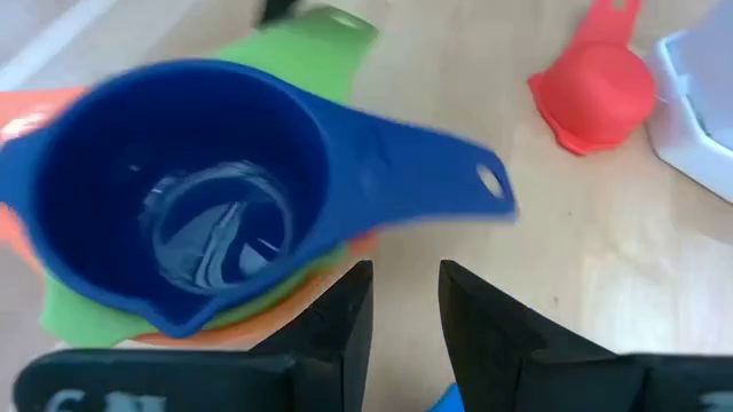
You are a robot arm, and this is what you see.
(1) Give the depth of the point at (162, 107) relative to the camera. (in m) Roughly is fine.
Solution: 0.12
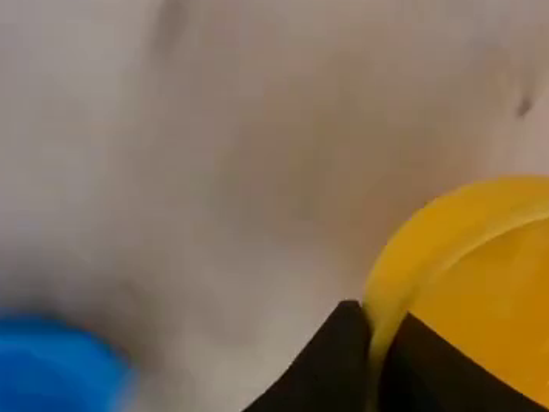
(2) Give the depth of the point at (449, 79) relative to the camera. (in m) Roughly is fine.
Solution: 0.12
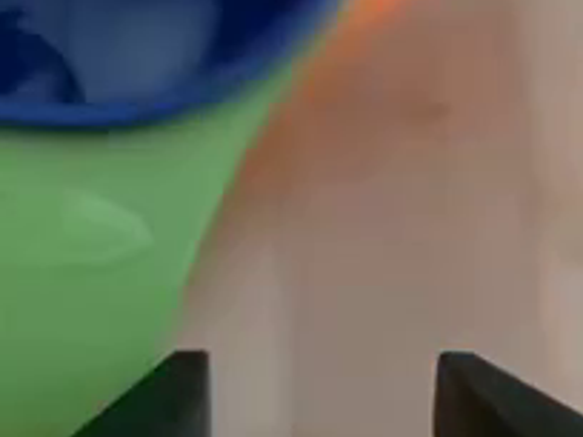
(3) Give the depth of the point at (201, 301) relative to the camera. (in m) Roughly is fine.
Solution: 0.16
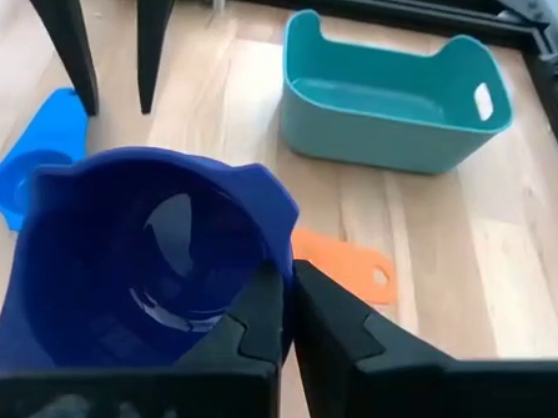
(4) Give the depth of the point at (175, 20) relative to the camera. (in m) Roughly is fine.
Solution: 0.36
